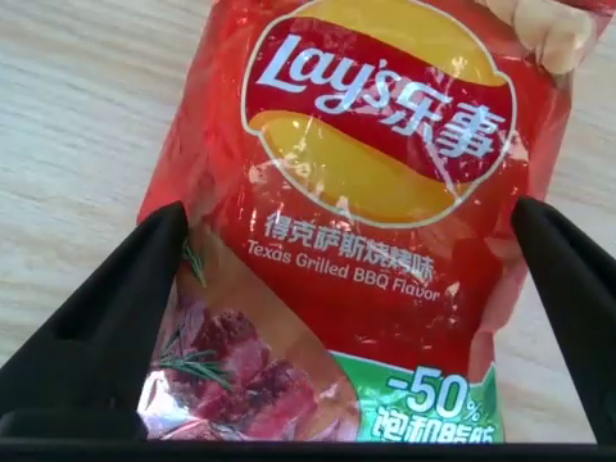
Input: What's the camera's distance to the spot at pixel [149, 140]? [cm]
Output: 20.1 centimetres
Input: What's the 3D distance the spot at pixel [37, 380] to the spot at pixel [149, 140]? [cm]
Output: 15.3 centimetres
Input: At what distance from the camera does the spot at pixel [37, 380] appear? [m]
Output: 0.067 metres
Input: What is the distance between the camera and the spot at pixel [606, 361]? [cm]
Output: 7.9 centimetres
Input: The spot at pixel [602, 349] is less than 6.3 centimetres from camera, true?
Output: No
